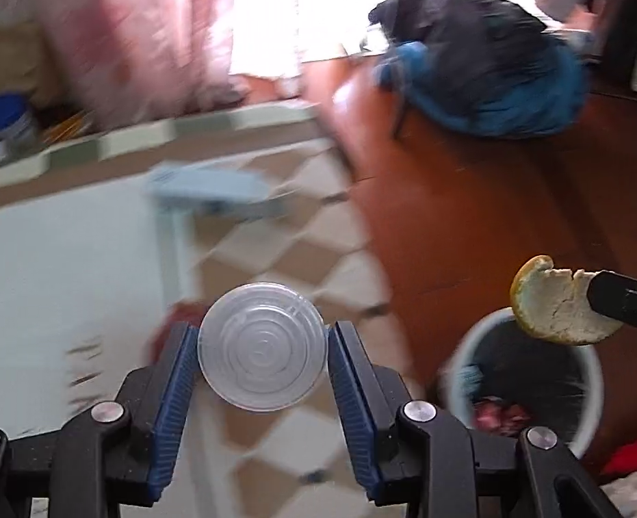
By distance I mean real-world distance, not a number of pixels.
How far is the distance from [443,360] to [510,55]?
0.718 m

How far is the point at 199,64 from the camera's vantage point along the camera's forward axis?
932mm

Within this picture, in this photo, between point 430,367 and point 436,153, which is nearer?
point 430,367

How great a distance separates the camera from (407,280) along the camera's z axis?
0.866 metres

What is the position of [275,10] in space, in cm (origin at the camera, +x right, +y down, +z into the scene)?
(-9.1, -61.1, 90.1)

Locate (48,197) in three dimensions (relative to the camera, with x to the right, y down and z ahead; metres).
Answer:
(-0.291, -0.062, 0.381)

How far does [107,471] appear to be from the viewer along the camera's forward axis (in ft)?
0.201

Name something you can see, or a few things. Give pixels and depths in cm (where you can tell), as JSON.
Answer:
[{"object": "clear plastic lid", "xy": [262, 356]}, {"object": "bed", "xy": [40, 306], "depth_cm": 32.4}]

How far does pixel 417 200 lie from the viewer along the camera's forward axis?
0.962 metres

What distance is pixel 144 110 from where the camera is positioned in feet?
3.125

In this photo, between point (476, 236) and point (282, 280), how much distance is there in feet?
2.289

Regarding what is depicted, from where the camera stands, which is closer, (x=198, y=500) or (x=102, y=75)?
(x=198, y=500)

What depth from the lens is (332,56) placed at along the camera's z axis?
1.190 metres

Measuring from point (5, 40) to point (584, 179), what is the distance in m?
1.638

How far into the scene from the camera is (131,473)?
63mm

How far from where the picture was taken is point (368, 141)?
1.042 meters

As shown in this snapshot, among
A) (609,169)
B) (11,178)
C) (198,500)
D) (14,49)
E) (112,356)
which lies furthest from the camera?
(609,169)

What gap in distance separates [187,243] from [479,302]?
678 millimetres
